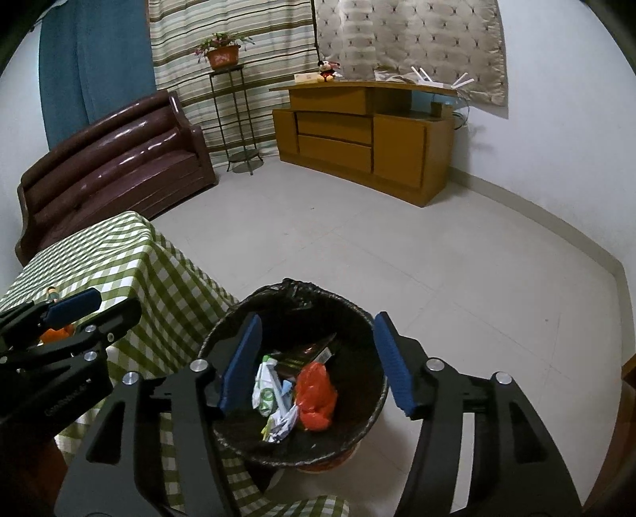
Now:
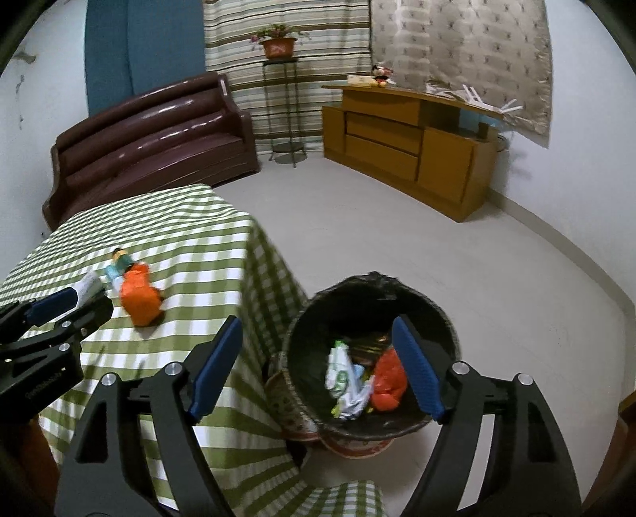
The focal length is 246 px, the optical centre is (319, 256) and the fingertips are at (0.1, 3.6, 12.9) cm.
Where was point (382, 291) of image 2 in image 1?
[296, 299]
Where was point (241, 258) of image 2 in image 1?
[128, 286]
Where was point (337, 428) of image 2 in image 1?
[258, 455]
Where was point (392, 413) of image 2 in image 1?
[322, 433]
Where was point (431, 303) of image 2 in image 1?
[353, 307]
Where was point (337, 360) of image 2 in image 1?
[261, 377]
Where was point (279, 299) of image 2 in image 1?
[202, 317]
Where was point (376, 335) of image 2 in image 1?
[300, 347]
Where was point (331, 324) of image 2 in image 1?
[261, 338]
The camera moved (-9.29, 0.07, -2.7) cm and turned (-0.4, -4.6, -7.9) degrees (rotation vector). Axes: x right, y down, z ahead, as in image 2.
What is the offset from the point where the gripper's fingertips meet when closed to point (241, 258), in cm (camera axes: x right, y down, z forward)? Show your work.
Same point in image 1: (128, 286)
Lens distortion: too large to triangulate
Estimated depth ~ 21.5 cm
Right of the camera ~ -7.0 cm
Down from the camera ~ 0.1 cm
From the fingertips = (right, down, depth) - fingertips = (-7.0, 0.1, 21.5) - (0.1, 3.6, 12.9) = (-7.1, -3.5, 8.6) cm
Between the fingers? no
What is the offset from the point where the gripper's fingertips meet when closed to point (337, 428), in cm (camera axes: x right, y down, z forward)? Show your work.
Same point in image 1: (258, 455)
Lens distortion: too large to triangulate
Estimated depth ~ 19.4 cm
Right of the camera ~ 1.7 cm
Down from the camera ~ 16.4 cm
From the fingertips = (right, down, depth) - fingertips = (1.7, 16.4, 19.4) - (0.1, 3.6, 12.9) = (1.6, 12.8, 6.5) cm
Between the fingers? no
